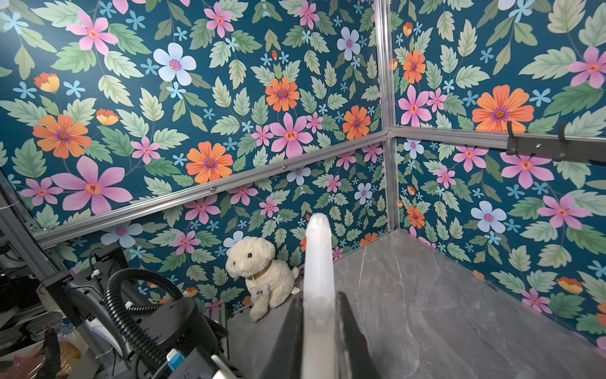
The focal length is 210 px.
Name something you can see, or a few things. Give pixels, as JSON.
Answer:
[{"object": "nozzle", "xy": [316, 249]}]

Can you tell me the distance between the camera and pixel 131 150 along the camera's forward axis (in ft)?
1.71

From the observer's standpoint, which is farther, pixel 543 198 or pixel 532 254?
pixel 532 254

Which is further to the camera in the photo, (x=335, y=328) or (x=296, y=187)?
(x=296, y=187)

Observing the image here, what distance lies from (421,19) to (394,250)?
693mm

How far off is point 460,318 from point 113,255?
0.77 meters

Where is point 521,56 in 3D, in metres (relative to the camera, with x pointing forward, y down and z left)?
(0.433, -0.245, -0.424)

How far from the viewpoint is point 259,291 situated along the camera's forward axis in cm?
65.0

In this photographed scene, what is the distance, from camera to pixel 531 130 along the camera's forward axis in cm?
45.1

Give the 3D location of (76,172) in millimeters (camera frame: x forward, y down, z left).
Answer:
(491, -26, 547)

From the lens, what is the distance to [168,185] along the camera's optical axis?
570 millimetres

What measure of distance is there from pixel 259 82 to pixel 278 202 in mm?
350

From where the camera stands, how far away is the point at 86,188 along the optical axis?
0.51 meters

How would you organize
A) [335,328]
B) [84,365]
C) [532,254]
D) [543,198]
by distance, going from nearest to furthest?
[335,328]
[543,198]
[532,254]
[84,365]

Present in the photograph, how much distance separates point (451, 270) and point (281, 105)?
0.71 meters

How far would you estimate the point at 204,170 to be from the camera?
0.60m

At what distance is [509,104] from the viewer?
47.1cm

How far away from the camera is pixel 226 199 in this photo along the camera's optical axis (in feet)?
2.13
